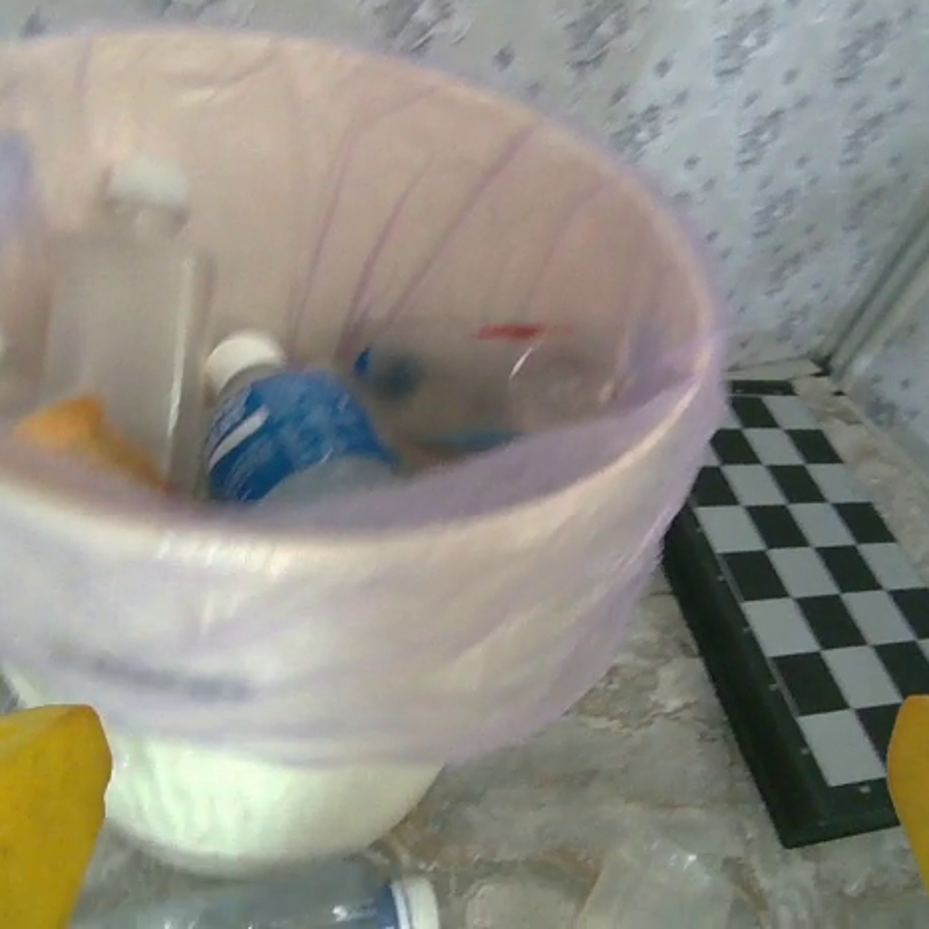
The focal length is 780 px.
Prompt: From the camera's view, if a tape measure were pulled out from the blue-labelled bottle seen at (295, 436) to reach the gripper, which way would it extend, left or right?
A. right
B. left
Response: A.

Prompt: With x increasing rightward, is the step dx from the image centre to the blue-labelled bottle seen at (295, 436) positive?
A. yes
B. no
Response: B.

